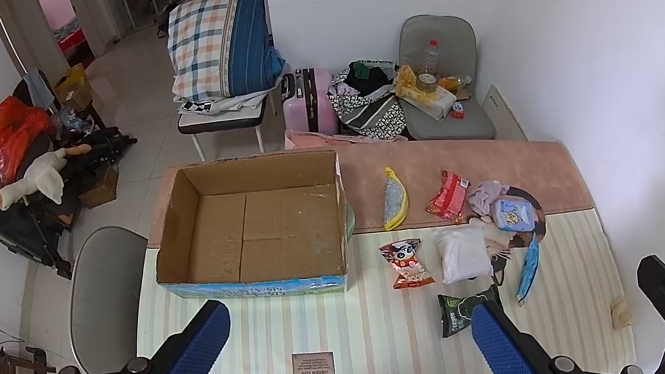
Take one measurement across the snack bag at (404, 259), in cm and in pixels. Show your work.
True size ≈ 9.2 cm
Edge pixels: (398, 241), (414, 287)
Size in the image = √((414 - 398)² + (287 - 241)²) = 49 px
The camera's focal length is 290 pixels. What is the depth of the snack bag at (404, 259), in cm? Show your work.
Depth = focal length × true size / size in the image = 290 × 9.2 / 49 = 54.4 cm
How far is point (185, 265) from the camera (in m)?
0.523
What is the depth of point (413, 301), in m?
0.526
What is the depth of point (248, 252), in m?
0.559
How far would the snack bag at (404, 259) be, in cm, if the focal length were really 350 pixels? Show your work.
Depth = focal length × true size / size in the image = 350 × 9.2 / 49 = 65.7 cm
